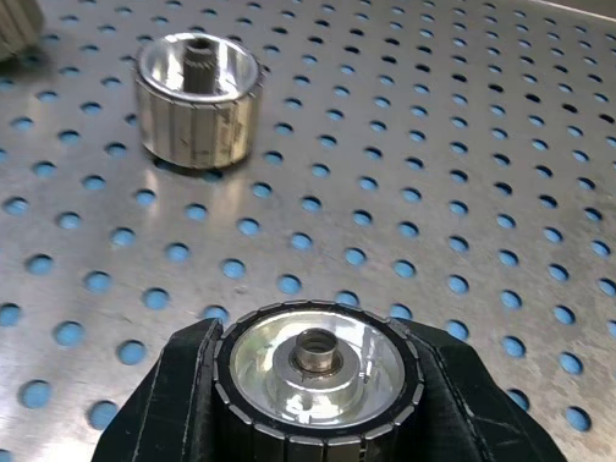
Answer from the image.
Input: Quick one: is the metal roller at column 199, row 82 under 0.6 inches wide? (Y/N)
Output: N
